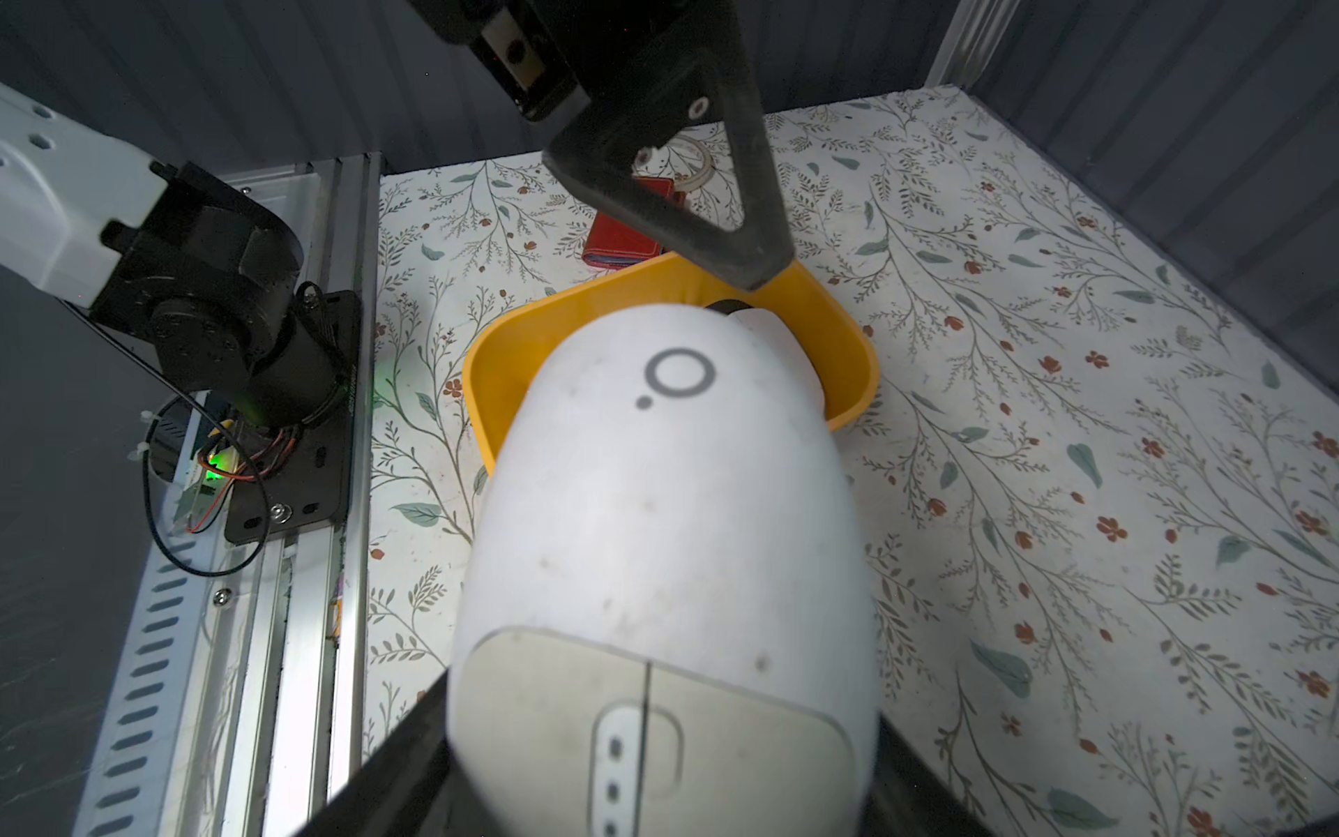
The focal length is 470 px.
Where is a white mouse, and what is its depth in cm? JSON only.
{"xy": [662, 702], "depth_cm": 5.6}
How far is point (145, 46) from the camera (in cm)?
42.1
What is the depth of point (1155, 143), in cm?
45.6
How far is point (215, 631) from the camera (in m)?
0.272
